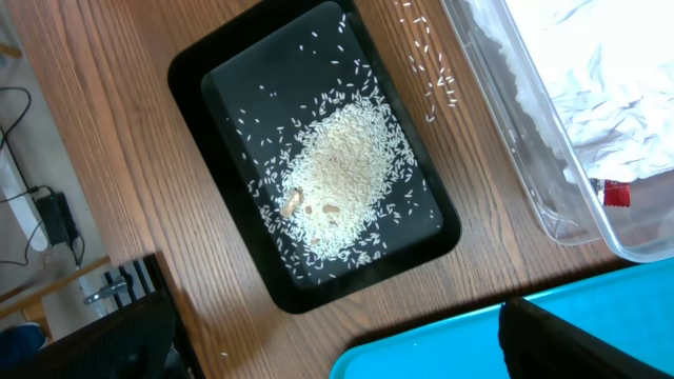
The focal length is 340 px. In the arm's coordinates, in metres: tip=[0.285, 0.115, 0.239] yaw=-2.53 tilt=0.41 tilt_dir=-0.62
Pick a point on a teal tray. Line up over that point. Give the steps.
Teal tray: at (616, 304)
Spot straight below the gripper: (373, 207)
Offset right in the picture ≈ 0.221 m
Offset up in the picture ≈ -0.083 m
Picture right, in the arm's axes = (cos(yaw), sin(yaw)) = (cos(-2.53), sin(-2.53)) = (-0.819, -0.574)
Picture up, in the arm's axes = (-sin(yaw), cos(yaw)) = (0.574, -0.819)
Move = offset right · picture right + offset up · picture up = 0.221 · (-0.819, -0.574) + (-0.083) · (0.574, -0.819) = (-0.229, -0.059) m
Goal = tip + move = (0.285, 0.115) + (-0.229, -0.059) = (0.056, 0.056) m
Distance to move = √((-0.229)² + (-0.059)²) = 0.236 m
Lined up before the move (within 0.02 m)? 0.236 ≥ 0.02, so no
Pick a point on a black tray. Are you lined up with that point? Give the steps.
Black tray: at (221, 70)
Spot straight below the gripper: (373, 207)
Offset right in the picture ≈ -0.158 m
Offset up in the picture ≈ 0.139 m
Picture right, in the arm's axes = (cos(yaw), sin(yaw)) = (cos(-2.53), sin(-2.53)) = (-0.819, -0.574)
Picture up, in the arm's axes = (-sin(yaw), cos(yaw)) = (0.574, -0.819)
Move = offset right · picture right + offset up · picture up = -0.158 · (-0.819, -0.574) + 0.139 · (0.574, -0.819) = (0.209, -0.023) m
Goal = tip + move = (0.285, 0.115) + (0.209, -0.023) = (0.494, 0.092) m
Distance to move = √(0.209² + (-0.023)²) = 0.210 m
Lined up (within 0.02 m)? 0.210 ≥ 0.02, so no
